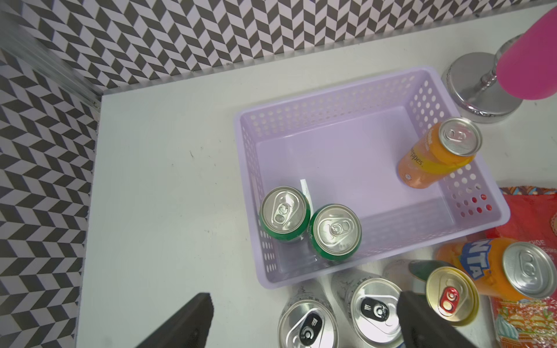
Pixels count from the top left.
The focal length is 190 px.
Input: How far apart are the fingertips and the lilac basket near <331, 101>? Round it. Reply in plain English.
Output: roughly 12 inches
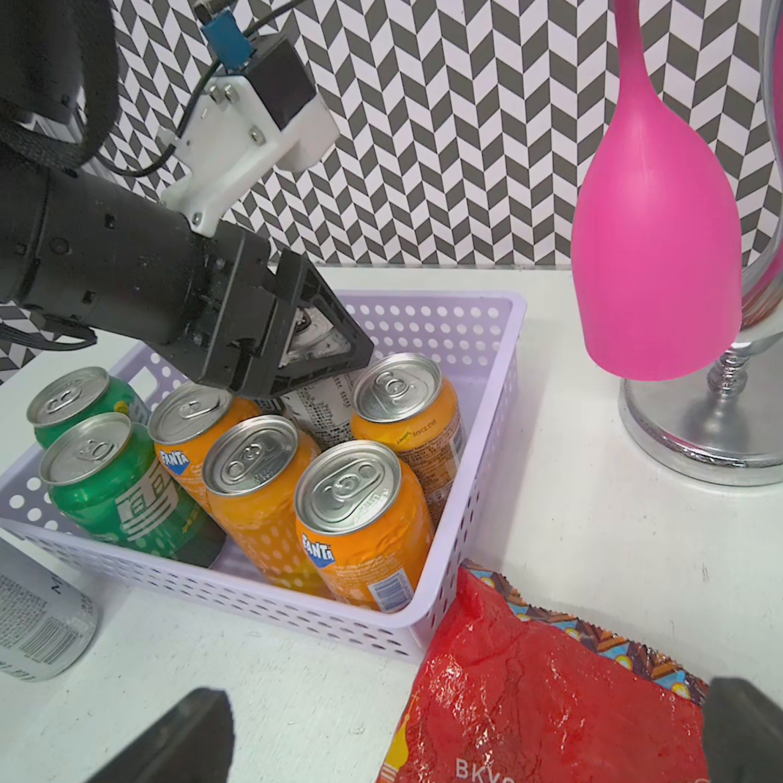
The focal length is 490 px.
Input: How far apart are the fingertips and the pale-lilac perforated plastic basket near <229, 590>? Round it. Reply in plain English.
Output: roughly 9 inches
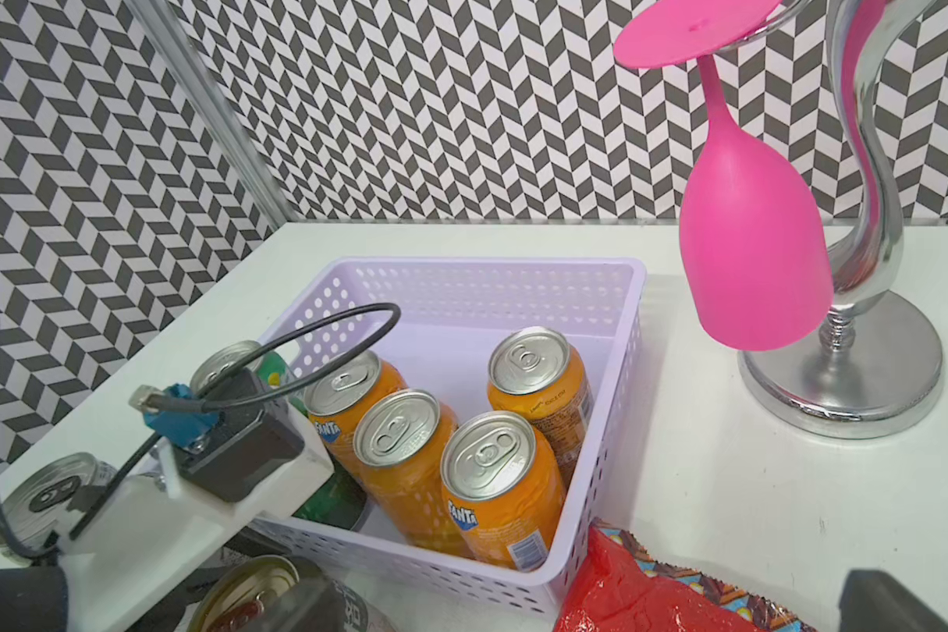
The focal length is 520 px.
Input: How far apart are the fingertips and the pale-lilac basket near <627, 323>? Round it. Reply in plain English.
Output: roughly 12 inches
